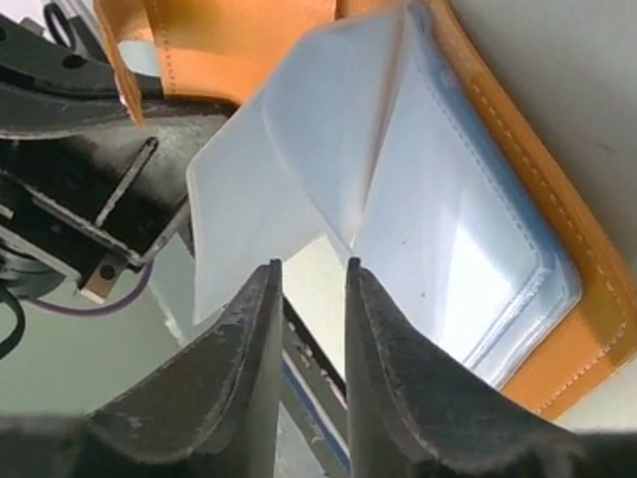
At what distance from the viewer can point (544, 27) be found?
0.127 metres

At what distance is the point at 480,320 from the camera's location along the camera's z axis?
0.484 ft

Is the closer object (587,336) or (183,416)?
(183,416)

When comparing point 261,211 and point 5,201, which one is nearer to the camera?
point 261,211

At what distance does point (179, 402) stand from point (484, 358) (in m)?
0.088

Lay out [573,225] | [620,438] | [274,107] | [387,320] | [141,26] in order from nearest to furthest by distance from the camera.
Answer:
[620,438] < [387,320] < [573,225] < [274,107] < [141,26]

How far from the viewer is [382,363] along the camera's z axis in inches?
3.67

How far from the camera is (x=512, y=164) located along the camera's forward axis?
14.0cm

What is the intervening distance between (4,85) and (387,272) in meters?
0.170

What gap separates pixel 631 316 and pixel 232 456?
92 mm

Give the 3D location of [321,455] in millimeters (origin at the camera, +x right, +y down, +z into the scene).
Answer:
(2, 131, 451)

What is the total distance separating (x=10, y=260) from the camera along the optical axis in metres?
0.313

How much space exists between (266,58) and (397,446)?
145 millimetres

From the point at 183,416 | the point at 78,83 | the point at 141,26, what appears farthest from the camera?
the point at 78,83

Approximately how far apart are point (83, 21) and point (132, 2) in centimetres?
42.6

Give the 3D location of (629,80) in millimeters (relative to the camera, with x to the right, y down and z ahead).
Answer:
(50, -26, 115)

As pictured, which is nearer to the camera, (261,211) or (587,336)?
(587,336)

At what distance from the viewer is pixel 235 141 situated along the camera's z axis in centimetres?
17.0

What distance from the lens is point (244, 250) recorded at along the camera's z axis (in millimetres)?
175

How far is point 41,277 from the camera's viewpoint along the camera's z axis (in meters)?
0.337

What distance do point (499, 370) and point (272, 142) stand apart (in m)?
0.069

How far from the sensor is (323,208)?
0.519 ft

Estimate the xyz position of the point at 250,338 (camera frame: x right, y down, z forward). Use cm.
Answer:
(-0.9, 1.4, 10.2)
